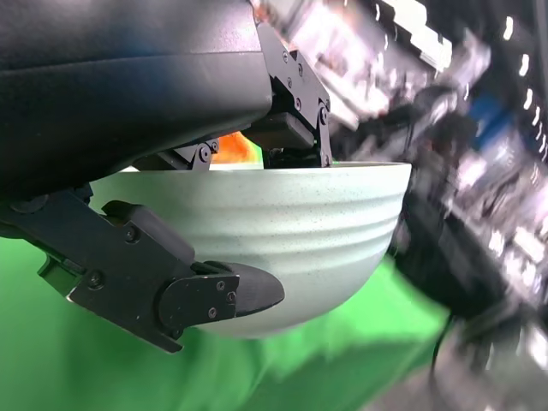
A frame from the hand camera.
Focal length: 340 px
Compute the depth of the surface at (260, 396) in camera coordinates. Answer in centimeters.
30.3 centimeters.

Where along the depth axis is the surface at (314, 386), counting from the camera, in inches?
14.4 inches.

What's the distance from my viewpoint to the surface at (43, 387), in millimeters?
205 millimeters.

